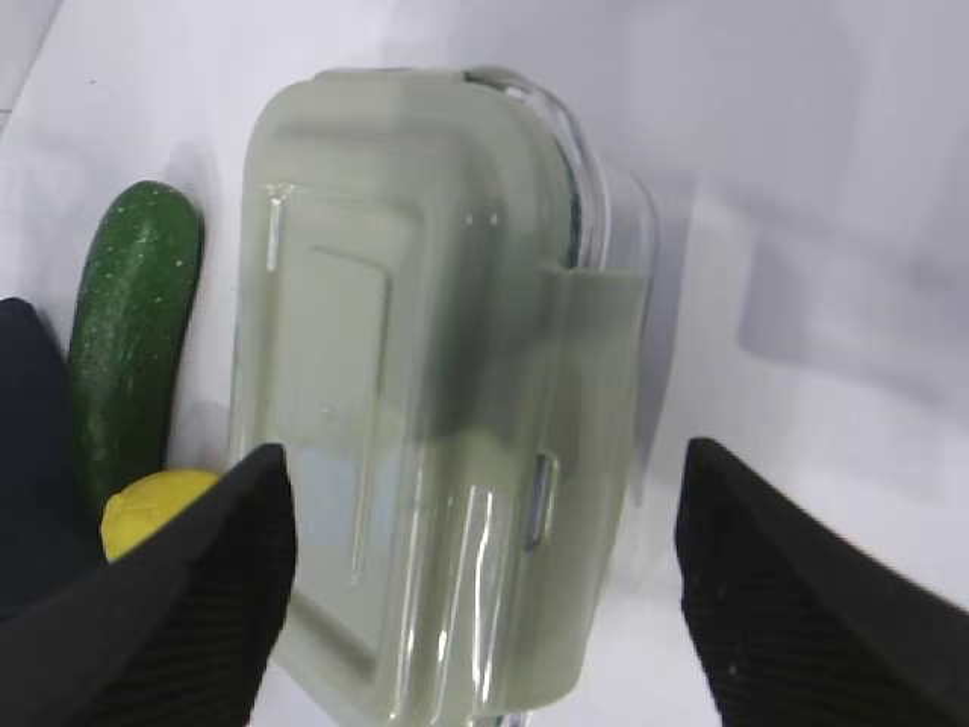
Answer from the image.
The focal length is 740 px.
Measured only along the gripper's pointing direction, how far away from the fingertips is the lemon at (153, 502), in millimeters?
131

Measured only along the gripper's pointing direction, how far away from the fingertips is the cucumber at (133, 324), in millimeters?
185

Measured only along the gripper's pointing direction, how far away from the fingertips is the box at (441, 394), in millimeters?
14

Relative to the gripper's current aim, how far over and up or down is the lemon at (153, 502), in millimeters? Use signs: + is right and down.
-119, 98

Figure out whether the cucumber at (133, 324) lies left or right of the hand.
left

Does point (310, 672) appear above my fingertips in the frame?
no

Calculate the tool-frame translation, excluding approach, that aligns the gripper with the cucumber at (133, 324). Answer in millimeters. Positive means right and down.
-139, 50

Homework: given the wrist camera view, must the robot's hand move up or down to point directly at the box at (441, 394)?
up

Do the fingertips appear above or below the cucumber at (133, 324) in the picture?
below

